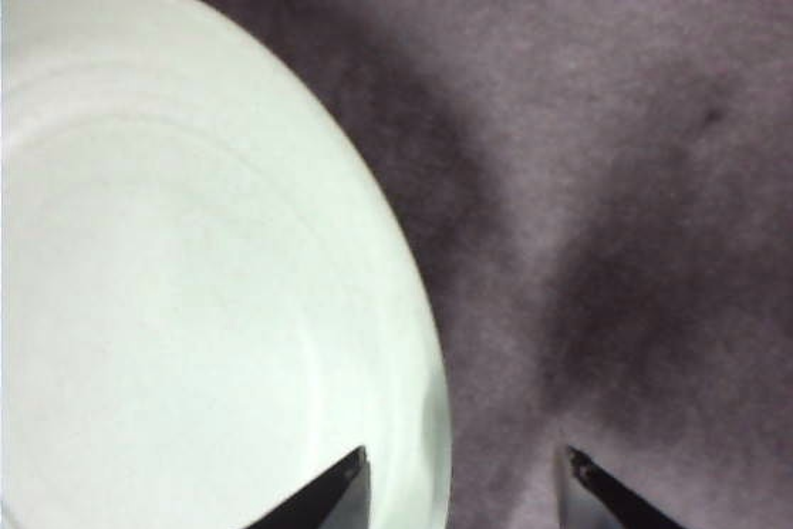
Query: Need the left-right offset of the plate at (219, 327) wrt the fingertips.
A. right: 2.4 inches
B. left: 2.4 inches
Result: B.
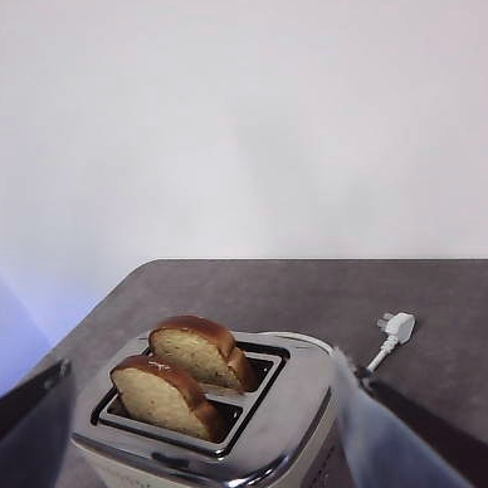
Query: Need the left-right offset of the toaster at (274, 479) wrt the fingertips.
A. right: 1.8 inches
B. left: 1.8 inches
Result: A.
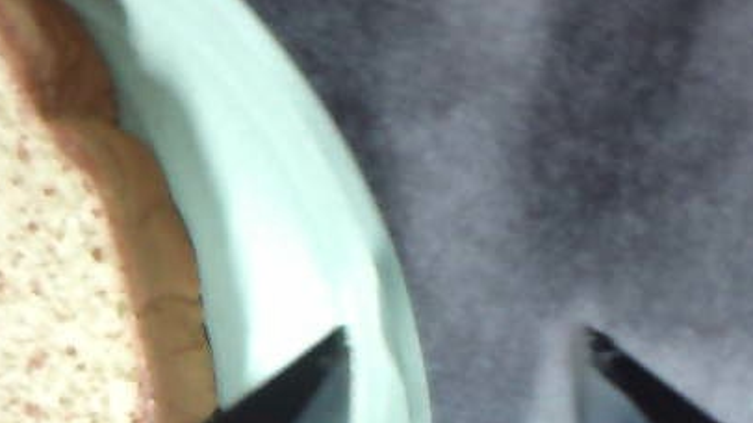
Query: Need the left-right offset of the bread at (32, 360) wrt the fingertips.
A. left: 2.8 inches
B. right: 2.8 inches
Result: A.
